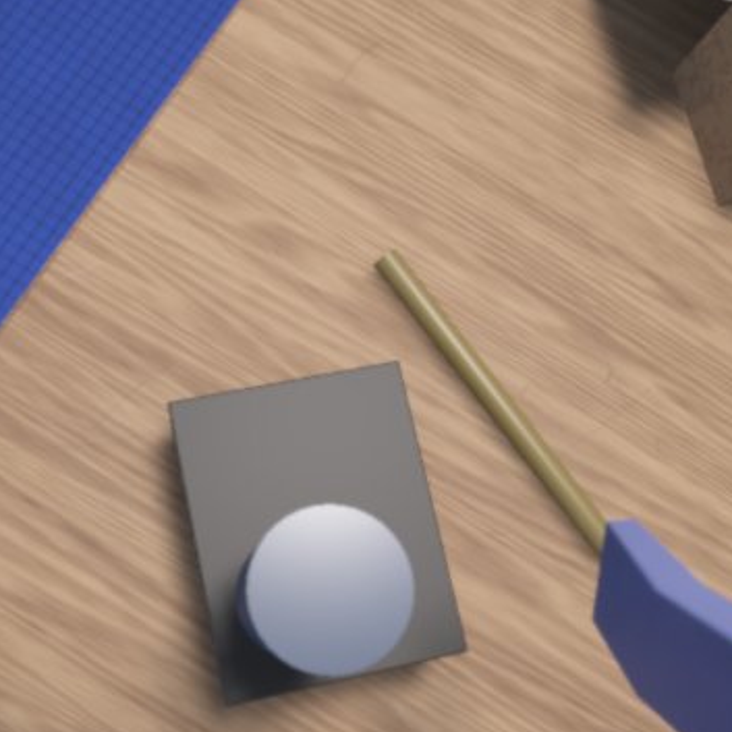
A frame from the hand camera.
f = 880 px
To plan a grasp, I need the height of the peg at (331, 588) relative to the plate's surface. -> 4.7 centimeters
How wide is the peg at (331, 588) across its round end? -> 2.5 centimeters
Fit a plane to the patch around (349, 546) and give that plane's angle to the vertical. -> 90°
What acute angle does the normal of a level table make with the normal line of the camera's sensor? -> 19°
